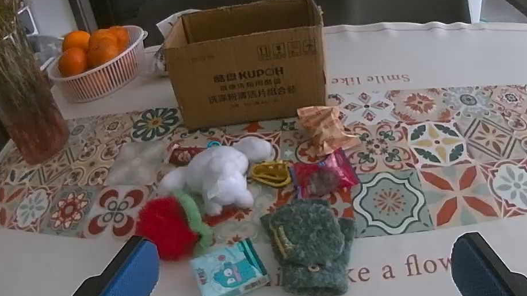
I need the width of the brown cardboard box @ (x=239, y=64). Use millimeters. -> About 229 millimeters
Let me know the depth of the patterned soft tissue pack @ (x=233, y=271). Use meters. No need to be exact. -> About 0.34 meters
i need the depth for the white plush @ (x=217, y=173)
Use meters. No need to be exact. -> About 0.40 meters
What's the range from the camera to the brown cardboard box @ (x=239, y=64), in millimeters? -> About 493 millimeters
